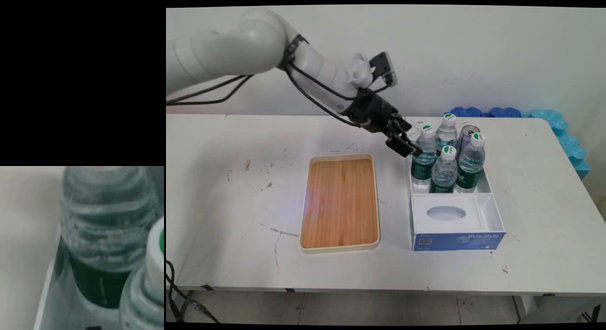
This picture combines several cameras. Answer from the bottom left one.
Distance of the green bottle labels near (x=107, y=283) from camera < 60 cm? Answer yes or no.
Yes.
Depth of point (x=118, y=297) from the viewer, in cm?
Somewhere near 31.3 cm.
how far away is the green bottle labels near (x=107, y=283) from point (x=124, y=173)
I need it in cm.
8.7 cm
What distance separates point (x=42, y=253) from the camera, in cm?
The depth is 40.5 cm.
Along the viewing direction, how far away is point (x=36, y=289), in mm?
That's 388 mm.
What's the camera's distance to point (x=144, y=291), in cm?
20.3 cm, roughly.
